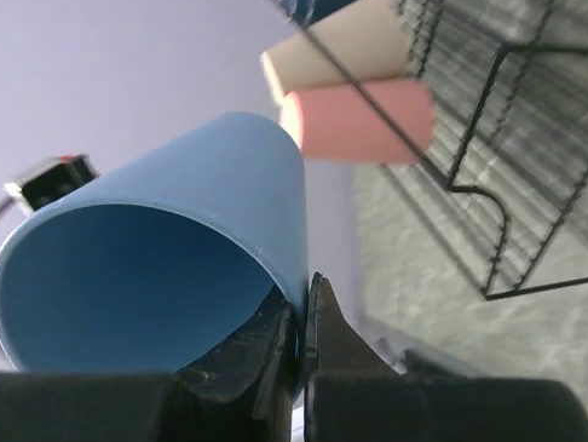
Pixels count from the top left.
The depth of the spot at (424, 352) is 76 cm.
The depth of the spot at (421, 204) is 73 cm.
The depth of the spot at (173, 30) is 87 cm.
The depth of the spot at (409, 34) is 71 cm.
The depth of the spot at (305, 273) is 14 cm.
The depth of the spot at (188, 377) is 7 cm.
